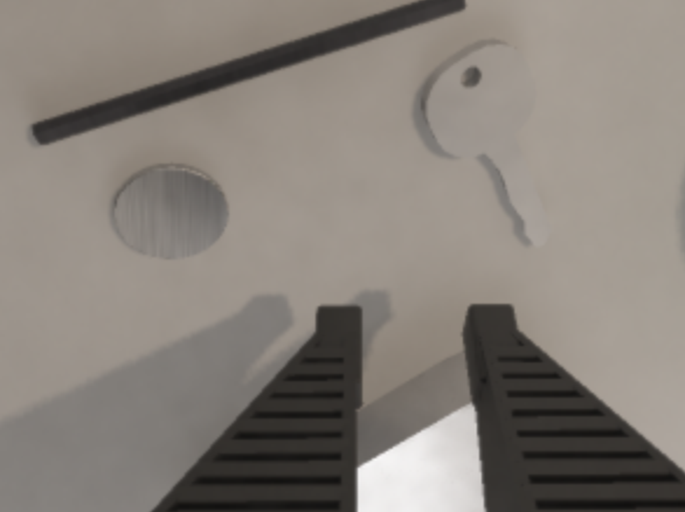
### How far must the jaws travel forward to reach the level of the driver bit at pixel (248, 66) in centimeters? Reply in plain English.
The driver bit at pixel (248, 66) is 1.9 cm ahead.

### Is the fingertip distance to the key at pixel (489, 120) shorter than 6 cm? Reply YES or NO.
YES

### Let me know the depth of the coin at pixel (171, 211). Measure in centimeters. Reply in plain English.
About 10.9 cm from the camera.

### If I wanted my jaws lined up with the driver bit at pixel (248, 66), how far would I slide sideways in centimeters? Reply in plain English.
2.8 cm to the left.

